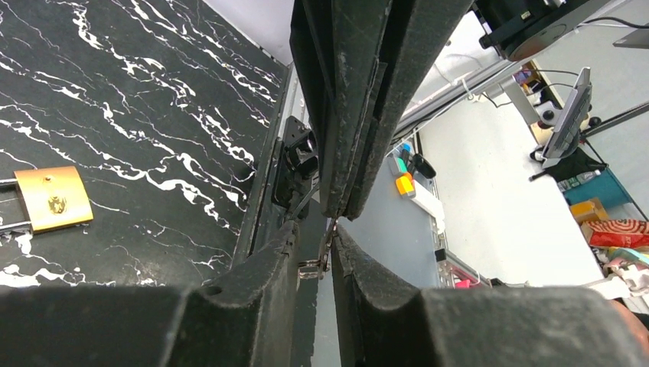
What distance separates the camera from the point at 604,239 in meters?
1.860

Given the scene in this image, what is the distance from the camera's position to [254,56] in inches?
24.89

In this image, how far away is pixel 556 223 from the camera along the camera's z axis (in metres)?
2.081

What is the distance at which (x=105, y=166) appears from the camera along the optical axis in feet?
1.143

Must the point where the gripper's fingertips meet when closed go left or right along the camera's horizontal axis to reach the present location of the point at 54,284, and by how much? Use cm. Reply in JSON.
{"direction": "left", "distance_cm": 22.1}

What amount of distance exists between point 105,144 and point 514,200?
2.585m

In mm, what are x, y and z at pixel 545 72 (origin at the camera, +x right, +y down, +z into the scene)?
(2075, -1047, 2992)

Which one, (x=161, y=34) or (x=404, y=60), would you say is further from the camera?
(x=161, y=34)

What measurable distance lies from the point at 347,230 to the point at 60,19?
19.74 inches

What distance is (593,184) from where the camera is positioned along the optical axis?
210.7 cm

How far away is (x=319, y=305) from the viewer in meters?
0.477

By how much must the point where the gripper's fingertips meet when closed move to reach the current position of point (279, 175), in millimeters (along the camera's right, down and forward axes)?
(-59, -35, 373)

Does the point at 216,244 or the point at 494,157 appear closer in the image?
the point at 216,244

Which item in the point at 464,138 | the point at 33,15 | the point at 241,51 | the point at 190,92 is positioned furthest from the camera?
the point at 464,138

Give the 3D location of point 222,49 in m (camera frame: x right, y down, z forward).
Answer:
(-0.167, -0.239, 0.573)

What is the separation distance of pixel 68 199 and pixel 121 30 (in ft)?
0.860

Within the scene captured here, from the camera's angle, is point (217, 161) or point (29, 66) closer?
point (29, 66)

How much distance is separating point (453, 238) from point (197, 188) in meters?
2.480

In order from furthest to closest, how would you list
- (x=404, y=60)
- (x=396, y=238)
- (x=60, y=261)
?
(x=396, y=238)
(x=60, y=261)
(x=404, y=60)

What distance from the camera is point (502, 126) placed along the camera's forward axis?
2.777 m

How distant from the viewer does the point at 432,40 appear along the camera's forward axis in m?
0.086

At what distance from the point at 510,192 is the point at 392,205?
2.046 metres

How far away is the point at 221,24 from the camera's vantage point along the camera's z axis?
602mm

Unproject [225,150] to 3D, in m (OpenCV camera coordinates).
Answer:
(-0.135, -0.053, 0.479)

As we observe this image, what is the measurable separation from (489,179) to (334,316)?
8.194 ft

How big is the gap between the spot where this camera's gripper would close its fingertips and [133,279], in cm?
25.8

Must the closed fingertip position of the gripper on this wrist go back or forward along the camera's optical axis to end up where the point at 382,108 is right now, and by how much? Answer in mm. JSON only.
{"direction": "back", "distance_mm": 54}
